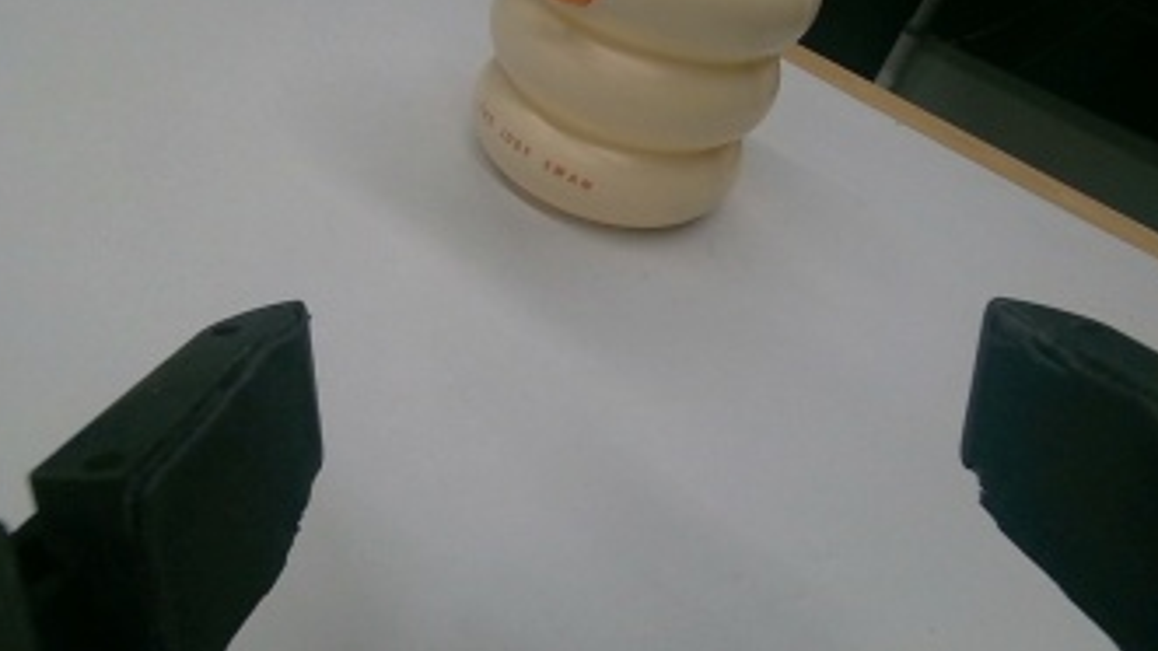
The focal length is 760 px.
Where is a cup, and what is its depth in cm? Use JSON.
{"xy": [648, 15], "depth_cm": 21.4}
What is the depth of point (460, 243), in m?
0.243
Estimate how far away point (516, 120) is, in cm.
25.4
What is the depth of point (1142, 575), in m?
0.070
